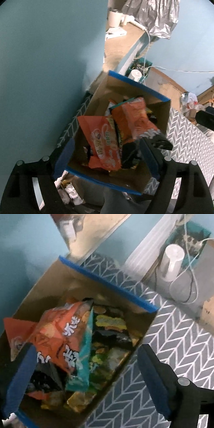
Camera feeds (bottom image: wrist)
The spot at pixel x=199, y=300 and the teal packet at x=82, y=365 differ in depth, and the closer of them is the teal packet at x=82, y=365.
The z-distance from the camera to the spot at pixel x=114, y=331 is 30.6 centimeters.
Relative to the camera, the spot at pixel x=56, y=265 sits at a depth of 32.8 centimeters.
